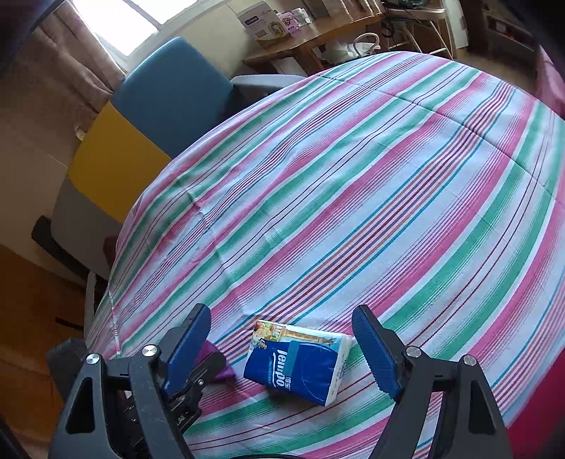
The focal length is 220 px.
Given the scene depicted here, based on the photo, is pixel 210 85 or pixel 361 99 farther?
pixel 210 85

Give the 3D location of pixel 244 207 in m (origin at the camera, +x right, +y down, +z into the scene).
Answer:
(-0.047, -0.050, 0.275)

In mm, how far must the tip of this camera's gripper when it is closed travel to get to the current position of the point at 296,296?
65

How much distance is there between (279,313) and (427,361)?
0.475 feet

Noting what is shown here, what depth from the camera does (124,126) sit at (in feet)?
1.896

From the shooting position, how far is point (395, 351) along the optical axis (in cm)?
7.2

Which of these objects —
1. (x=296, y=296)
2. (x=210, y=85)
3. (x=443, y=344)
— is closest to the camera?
(x=443, y=344)

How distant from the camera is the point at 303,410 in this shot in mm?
141

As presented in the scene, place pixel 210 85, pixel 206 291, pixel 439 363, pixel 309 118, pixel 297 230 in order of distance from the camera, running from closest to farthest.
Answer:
pixel 439 363, pixel 297 230, pixel 206 291, pixel 309 118, pixel 210 85

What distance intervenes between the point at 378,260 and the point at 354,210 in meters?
0.055

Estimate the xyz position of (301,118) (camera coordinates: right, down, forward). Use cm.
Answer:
(3.2, -20.1, 29.8)

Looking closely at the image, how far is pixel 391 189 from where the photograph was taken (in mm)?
184

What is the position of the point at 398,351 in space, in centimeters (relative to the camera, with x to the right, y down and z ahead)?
(4.7, 4.2, 7.1)

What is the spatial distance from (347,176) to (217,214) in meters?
0.185

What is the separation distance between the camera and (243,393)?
0.570 ft

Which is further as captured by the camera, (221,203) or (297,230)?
(221,203)

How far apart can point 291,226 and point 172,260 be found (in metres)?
0.214

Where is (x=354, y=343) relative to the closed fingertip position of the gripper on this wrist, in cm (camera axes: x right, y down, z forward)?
(5.6, 3.8, 1.9)

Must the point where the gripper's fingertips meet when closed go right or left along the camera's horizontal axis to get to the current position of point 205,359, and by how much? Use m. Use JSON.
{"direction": "left", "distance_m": 0.068}

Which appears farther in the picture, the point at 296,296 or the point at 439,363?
the point at 296,296

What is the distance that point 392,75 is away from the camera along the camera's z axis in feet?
0.808

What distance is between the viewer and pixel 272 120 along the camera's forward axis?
330 mm

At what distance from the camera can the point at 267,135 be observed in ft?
1.055

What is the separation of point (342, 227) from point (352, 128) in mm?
145

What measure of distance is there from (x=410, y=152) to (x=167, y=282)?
37.1 centimetres

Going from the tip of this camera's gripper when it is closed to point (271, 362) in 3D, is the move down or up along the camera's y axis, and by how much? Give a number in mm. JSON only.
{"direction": "down", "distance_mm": 51}

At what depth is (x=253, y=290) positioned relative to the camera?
0.220m
